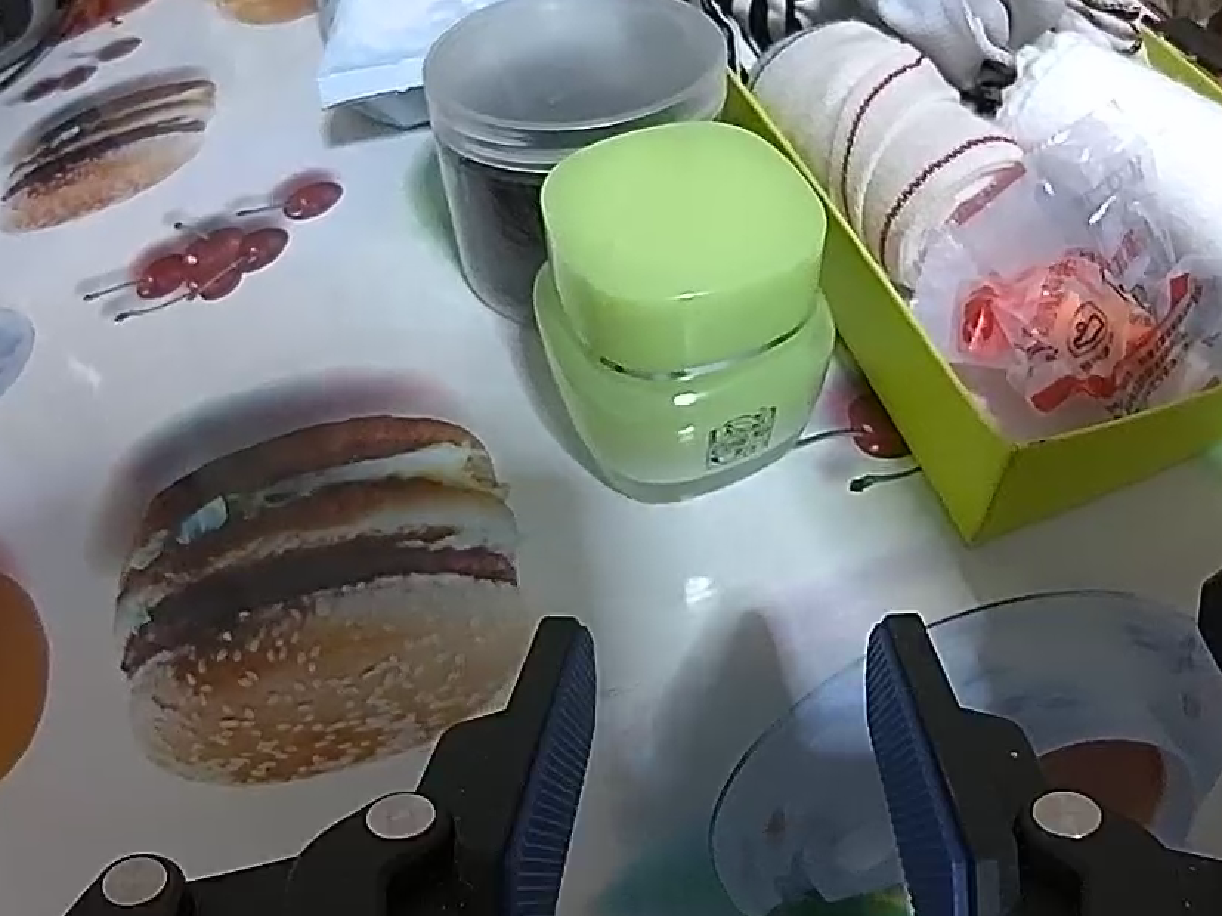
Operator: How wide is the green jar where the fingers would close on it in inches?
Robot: 2.2 inches
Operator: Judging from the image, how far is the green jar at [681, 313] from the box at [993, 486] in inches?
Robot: 2.7 inches
